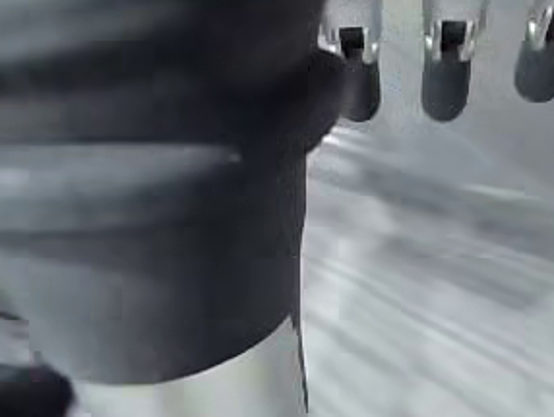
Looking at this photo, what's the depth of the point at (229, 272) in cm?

Approximately 6.7 centimeters.

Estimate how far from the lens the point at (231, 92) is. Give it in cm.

Approximately 5.7 centimeters.

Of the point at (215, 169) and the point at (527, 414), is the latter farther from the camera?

Yes.

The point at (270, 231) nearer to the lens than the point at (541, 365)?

Yes.

